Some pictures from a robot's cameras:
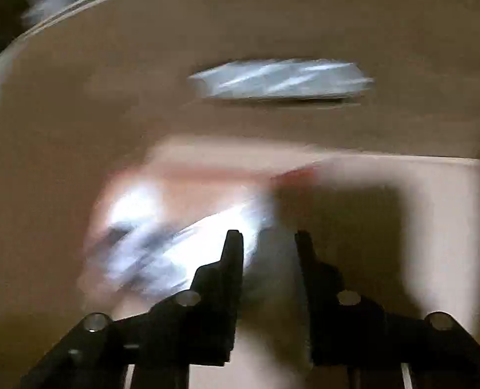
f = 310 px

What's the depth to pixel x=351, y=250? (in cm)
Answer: 14.0 cm
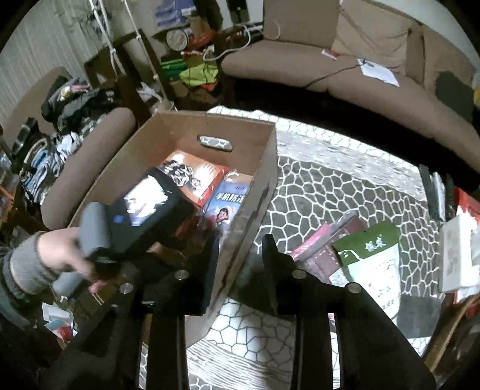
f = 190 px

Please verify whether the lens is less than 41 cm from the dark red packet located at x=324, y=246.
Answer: yes
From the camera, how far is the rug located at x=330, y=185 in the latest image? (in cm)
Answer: 34.3 cm
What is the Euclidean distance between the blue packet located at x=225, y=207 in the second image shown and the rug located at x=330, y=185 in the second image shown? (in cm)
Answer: 21.5 cm
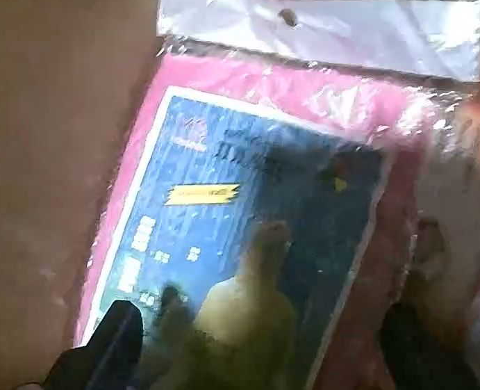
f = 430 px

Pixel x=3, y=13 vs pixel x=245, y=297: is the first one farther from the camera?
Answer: no
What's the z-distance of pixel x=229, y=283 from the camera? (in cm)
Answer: 13.1 cm
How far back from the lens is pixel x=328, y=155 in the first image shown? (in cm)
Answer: 16.3 cm
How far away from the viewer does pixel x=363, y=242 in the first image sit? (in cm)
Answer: 13.9 cm
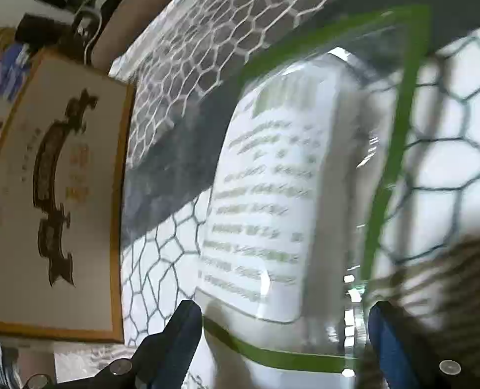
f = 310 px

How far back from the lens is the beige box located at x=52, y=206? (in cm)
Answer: 24.5 cm
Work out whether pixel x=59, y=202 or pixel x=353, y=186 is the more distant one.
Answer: pixel x=59, y=202
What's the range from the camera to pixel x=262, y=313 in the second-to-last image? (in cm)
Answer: 12.6 cm
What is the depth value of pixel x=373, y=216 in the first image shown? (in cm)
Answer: 14.1 cm
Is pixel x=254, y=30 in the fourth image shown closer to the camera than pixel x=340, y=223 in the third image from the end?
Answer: yes
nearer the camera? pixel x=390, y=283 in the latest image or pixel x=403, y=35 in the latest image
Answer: pixel x=390, y=283 in the latest image
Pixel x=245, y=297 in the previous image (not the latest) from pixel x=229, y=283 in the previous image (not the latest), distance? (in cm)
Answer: 0.7 cm
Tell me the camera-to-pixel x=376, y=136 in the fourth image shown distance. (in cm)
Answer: 13.1 cm
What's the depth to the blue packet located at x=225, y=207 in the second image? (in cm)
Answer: 32.3 cm
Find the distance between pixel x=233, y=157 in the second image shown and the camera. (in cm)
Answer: 34.4 cm
